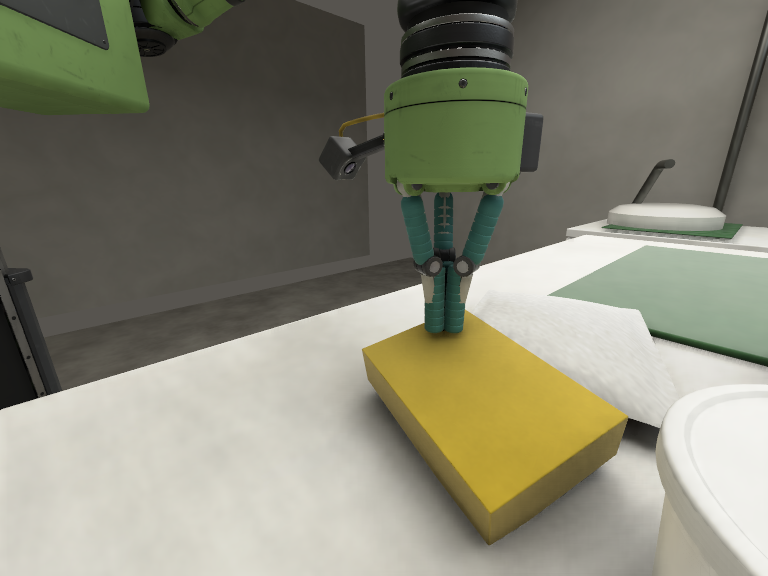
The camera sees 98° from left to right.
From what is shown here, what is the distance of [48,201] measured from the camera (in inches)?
98.69

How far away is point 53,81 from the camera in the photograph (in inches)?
13.15

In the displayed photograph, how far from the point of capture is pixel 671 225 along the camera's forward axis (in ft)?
4.756

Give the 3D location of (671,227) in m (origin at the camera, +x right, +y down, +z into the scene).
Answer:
(1.240, -0.261, 1.451)

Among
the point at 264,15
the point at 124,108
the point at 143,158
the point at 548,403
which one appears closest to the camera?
the point at 548,403

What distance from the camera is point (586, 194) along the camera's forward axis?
2.321 m

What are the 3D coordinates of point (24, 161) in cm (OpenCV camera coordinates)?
(-254.6, -89.6, 238.4)

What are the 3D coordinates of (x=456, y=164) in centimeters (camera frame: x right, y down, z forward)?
(3.8, -6.4, 17.4)

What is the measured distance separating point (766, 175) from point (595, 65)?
1116 millimetres

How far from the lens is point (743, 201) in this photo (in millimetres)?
1783

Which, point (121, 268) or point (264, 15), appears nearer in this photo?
point (121, 268)

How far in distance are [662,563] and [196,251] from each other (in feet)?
12.112

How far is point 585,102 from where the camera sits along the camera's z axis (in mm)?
2214

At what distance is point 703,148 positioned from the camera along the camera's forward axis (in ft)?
6.078

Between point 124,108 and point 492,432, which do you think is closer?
point 492,432

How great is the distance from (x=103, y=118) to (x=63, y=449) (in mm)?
3415

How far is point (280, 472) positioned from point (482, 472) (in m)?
0.109

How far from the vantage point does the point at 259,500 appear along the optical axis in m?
0.170

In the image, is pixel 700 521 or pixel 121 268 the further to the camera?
pixel 121 268

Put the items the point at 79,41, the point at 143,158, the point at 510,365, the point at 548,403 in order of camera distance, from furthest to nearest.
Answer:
the point at 143,158, the point at 79,41, the point at 510,365, the point at 548,403

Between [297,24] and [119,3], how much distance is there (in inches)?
150.48

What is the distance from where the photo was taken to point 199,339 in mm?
2232

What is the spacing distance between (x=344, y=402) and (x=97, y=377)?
221.0 cm
